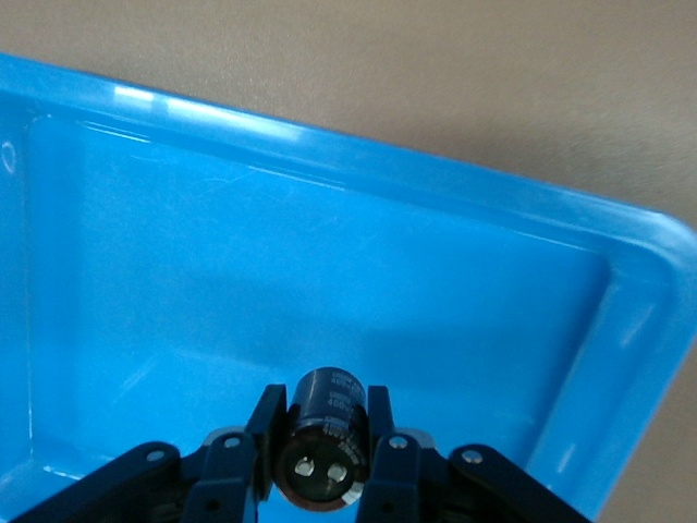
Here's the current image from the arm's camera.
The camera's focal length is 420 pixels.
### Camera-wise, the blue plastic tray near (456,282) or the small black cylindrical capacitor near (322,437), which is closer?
small black cylindrical capacitor

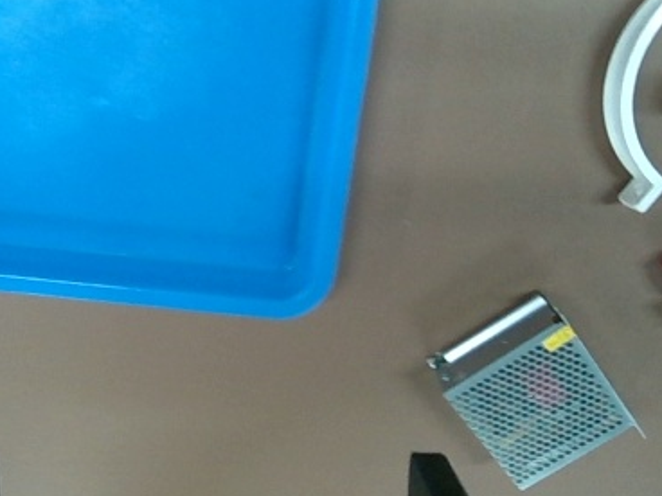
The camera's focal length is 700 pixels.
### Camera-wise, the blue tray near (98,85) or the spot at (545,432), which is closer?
blue tray near (98,85)

